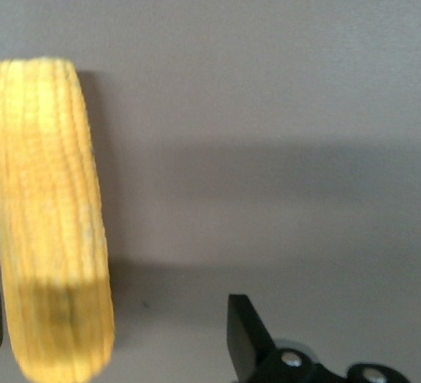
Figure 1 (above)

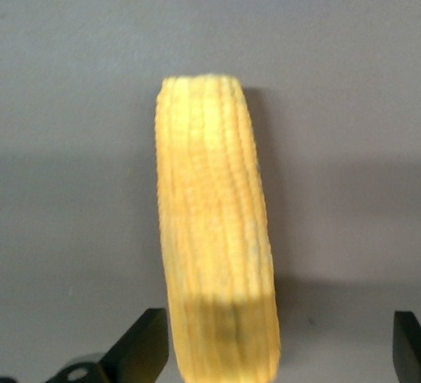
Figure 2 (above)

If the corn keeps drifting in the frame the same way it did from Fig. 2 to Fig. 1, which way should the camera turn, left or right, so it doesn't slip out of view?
left
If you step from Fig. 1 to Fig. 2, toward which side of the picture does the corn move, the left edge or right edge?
right edge
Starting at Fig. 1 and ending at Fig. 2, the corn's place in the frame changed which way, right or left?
right
